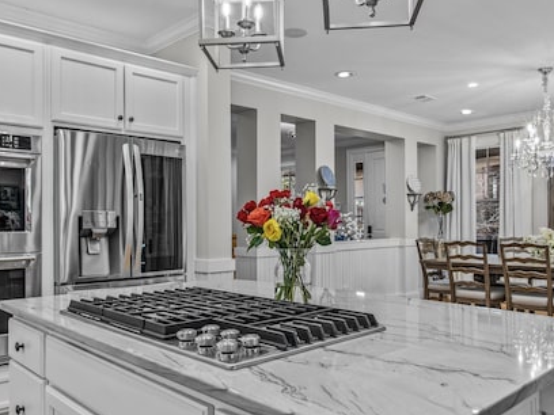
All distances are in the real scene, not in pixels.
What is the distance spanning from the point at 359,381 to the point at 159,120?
289 centimetres

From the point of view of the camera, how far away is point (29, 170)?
2.99m

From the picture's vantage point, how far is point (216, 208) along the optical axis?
3.68 m

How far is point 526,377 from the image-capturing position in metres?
1.00

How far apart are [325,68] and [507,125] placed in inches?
141

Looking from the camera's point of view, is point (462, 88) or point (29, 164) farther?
point (462, 88)

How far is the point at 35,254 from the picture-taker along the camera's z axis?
9.79 feet

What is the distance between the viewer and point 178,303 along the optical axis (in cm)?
172

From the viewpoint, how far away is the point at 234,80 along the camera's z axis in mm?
5003

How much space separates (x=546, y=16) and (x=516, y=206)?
12.4 feet

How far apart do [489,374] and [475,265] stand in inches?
164

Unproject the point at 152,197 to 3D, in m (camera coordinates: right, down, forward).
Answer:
(-0.82, -0.07, 3.42)

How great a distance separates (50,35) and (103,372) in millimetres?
2375

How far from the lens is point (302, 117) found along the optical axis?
5737 millimetres

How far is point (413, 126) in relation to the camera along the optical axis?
738 centimetres

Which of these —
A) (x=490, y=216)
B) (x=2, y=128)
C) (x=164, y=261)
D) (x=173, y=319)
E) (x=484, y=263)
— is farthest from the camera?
(x=490, y=216)

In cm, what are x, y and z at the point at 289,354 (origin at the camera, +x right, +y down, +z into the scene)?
(3, 33, 114)

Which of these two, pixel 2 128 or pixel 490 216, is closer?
pixel 2 128

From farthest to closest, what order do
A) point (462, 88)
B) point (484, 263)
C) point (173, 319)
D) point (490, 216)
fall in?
point (490, 216) > point (462, 88) > point (484, 263) > point (173, 319)

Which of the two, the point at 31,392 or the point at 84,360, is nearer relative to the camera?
the point at 84,360

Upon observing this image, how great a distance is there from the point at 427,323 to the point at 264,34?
1082 mm

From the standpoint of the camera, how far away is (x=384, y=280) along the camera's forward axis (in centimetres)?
680

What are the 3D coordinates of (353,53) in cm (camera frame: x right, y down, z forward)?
(67, -134, 455)
